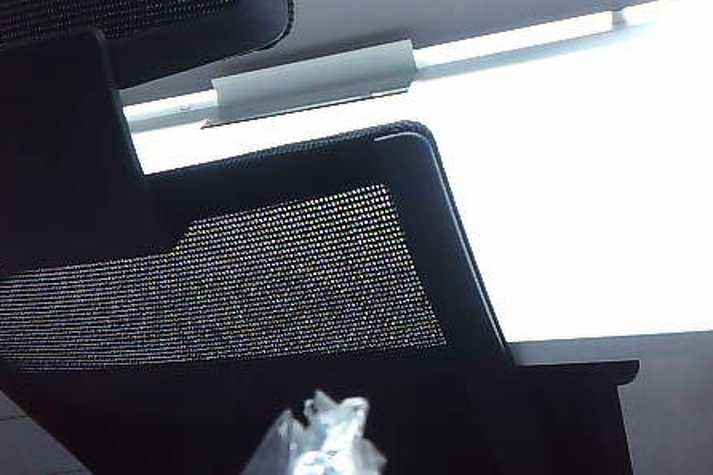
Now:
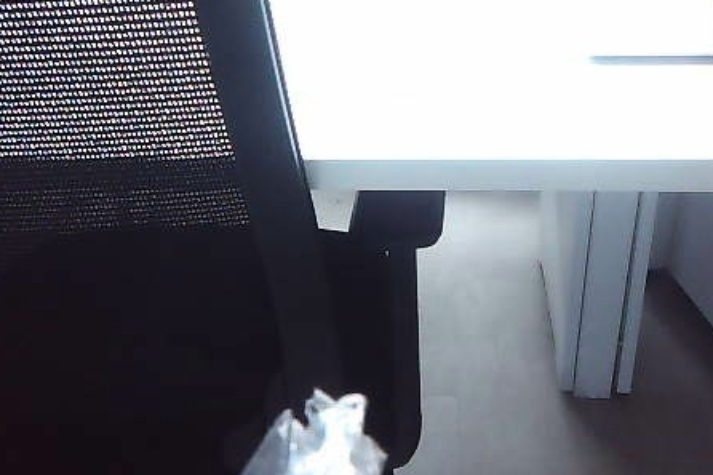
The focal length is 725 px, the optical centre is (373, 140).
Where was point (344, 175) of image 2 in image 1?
[545, 353]
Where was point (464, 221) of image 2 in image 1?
hidden
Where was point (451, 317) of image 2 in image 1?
[653, 390]
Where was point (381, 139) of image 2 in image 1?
[572, 311]
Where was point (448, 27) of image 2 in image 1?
[614, 164]
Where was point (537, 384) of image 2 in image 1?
out of view
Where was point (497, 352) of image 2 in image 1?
[708, 426]
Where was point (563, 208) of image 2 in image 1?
out of view
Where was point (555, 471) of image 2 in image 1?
out of view
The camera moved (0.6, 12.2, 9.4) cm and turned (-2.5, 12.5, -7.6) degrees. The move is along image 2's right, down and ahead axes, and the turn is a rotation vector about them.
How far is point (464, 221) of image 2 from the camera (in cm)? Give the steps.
Same point in image 1: hidden, so can't triangulate
Estimated depth ≈ 172.7 cm
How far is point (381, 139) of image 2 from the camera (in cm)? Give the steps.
Same point in image 1: (572, 311)
Lens distortion: small
Corrected for the turn = (572, 311) rotated by (2.5, -12.5, 7.6) degrees = (387, 287)
Disparity in y = 287 − 139 = 148 px
Pixels from centre = 287 − 140 = 147 px
Depth = (focal length × move down − pixels from centre × move ahead) / disparity = (725 × 12.2 − 147 × 9.4) / 148 = (8845 − 1381.8) / 148 = 7463.2 / 148 = 50.4 cm
